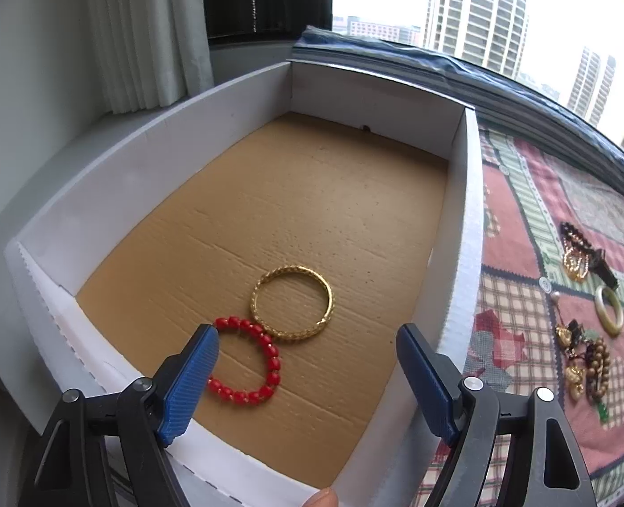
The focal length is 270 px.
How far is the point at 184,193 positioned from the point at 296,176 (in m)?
0.138

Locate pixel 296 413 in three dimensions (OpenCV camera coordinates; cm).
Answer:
(-1.0, 10.8, 16.4)

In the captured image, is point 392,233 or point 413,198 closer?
point 392,233

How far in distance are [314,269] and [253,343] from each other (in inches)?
3.31

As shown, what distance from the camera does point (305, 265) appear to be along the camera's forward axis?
243 mm

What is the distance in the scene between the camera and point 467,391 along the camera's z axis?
0.066 meters

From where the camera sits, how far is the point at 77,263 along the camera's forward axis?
19.9 cm

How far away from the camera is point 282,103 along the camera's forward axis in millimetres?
418

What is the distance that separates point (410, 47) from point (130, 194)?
2.102 feet

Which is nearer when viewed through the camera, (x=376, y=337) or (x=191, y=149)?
(x=376, y=337)

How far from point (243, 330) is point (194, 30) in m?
0.676

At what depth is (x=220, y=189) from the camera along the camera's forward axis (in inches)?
12.08

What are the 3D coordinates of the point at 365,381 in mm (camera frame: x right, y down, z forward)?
(39, 91, 180)

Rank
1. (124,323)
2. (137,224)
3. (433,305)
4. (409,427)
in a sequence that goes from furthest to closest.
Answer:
(137,224) → (124,323) → (433,305) → (409,427)

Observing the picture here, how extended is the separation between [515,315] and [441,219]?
0.131m

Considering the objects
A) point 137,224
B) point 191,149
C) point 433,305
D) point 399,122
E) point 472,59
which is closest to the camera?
point 433,305

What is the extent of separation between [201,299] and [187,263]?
0.144 feet

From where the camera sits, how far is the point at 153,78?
488 mm

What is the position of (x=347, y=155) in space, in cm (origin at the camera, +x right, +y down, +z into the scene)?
(5.0, -13.5, 36.2)

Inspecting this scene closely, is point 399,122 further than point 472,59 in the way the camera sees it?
No

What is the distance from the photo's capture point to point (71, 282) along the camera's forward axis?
19.6 centimetres

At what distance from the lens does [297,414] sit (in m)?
0.163

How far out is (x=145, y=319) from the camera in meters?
0.200
